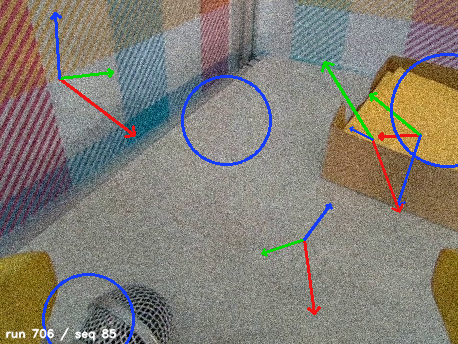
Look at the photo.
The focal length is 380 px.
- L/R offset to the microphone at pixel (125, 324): Left by 5.4 centimetres.
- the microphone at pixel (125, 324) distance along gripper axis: 4.9 centimetres.
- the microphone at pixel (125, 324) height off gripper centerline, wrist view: Down by 8.6 centimetres.
